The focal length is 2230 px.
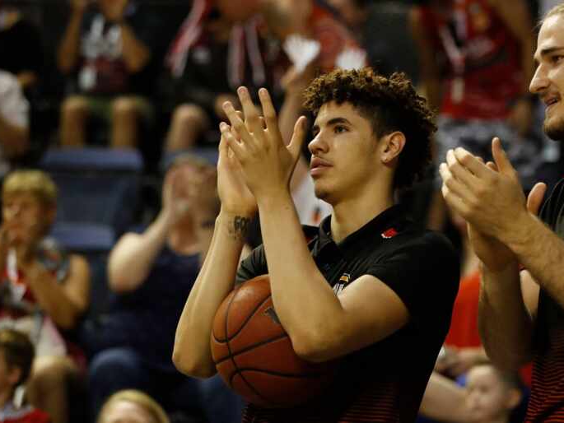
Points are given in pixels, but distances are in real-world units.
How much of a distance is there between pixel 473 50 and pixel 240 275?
788 cm

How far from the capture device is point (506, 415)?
9823 millimetres

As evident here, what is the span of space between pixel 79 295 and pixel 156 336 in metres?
0.76

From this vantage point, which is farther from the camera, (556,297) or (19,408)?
(19,408)

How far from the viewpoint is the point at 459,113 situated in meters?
14.1

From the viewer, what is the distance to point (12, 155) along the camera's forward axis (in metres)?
14.8

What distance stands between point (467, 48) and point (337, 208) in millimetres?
8050

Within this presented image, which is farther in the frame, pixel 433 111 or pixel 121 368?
pixel 121 368

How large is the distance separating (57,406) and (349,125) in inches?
193

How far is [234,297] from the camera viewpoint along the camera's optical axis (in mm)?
5977

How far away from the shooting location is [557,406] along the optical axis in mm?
5656

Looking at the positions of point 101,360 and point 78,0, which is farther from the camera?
point 78,0

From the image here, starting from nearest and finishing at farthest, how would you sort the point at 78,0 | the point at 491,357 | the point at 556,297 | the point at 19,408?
the point at 556,297 → the point at 491,357 → the point at 19,408 → the point at 78,0

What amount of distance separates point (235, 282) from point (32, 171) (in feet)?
20.7

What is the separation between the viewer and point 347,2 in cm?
1542

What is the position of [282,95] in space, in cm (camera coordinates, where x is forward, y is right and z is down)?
(1424, 0, -74)

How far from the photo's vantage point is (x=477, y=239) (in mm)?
5747

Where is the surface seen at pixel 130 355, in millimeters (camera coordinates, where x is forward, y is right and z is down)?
(10911, -742, 703)

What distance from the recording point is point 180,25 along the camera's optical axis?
16.8 meters

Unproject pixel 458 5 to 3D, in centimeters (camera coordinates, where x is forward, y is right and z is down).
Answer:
(1449, 115, -134)

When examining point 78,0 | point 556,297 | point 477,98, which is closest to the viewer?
point 556,297

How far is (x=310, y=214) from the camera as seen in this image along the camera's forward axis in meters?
10.9

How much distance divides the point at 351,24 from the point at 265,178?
9.50 metres
